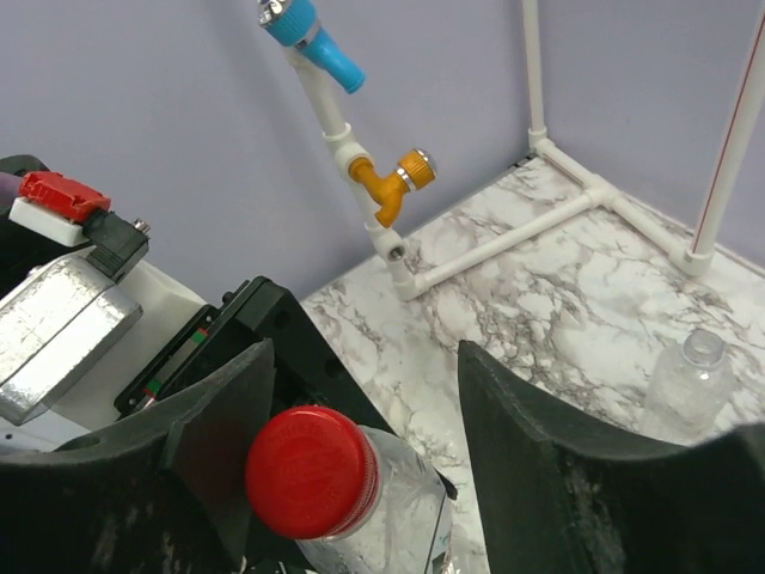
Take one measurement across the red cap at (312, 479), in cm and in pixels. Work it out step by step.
Real span ≈ 2.9 cm
Opposite edges: (312, 407), (312, 537)
Apparent span = 537 - 407 = 130 px
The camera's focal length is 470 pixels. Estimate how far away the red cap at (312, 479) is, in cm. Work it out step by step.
Depth = focal length × real span / apparent span = 470 × 2.9 / 130 = 10.5 cm
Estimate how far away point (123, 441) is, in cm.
7.5
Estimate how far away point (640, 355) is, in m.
0.607
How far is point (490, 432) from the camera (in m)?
0.105
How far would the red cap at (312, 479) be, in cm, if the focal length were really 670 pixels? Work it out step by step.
Depth = focal length × real span / apparent span = 670 × 2.9 / 130 = 14.9 cm
